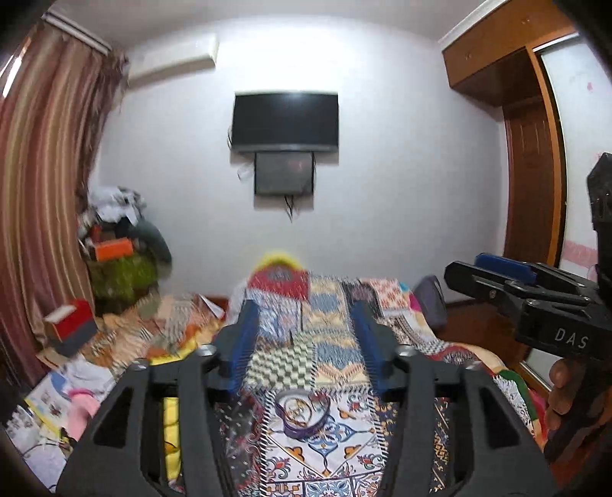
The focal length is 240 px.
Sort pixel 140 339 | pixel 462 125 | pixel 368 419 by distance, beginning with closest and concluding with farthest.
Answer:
pixel 368 419
pixel 140 339
pixel 462 125

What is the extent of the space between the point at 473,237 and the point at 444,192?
20.91 inches

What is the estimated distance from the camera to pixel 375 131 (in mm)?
1526

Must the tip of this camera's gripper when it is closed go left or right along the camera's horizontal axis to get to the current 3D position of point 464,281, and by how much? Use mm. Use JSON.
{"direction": "right", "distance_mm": 97}

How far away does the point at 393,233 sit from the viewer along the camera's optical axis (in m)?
1.693

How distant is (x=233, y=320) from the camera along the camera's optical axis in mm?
728

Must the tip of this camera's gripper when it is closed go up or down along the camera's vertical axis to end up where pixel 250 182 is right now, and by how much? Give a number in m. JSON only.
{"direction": "up", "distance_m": 0.480}

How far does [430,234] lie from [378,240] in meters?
0.467

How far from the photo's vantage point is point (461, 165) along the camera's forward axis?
1595mm

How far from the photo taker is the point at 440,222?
169.0cm

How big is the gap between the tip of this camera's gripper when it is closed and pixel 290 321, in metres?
0.701

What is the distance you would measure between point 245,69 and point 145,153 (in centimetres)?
103.1

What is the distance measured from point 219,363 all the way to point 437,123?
6.874ft

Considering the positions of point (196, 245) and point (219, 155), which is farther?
point (196, 245)

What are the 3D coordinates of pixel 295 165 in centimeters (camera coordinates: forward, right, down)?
(149.2, -7.8, -53.3)

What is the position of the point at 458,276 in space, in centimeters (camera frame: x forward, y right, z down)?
(12.2, 9.3, 1.9)

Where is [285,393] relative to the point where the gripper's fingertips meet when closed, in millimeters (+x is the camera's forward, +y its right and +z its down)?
(240, -40, 236)

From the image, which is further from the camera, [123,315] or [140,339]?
[123,315]

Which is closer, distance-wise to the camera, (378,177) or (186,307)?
(186,307)

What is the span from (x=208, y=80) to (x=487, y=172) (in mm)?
2521

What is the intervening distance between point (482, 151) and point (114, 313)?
10.857 feet

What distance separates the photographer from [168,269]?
1656 mm

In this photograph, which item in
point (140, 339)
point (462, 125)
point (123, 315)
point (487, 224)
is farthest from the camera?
point (487, 224)

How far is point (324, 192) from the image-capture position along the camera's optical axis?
160.6 centimetres

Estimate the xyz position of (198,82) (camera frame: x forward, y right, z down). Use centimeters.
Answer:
(136.7, -85.2, -128.8)

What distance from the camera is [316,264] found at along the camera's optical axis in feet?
5.642

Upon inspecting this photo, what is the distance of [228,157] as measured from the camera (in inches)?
59.83
